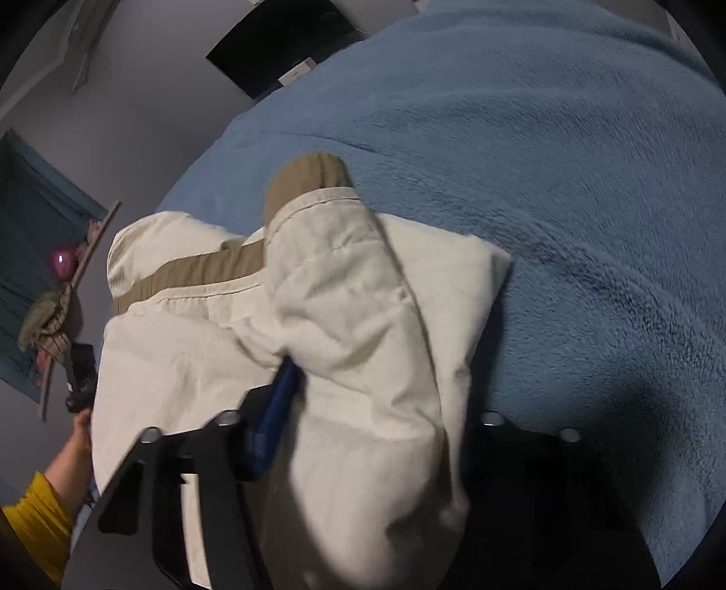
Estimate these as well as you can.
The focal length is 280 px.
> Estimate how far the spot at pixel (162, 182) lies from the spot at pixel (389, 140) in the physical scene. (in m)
2.218 meters
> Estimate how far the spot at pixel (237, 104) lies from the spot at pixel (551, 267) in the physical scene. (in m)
1.938 meters
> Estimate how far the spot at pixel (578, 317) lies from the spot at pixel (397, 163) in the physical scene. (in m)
0.128 meters
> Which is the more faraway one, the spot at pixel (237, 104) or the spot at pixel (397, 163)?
The spot at pixel (237, 104)
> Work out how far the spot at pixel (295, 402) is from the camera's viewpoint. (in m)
0.101 meters
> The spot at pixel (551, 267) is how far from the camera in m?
0.090 meters
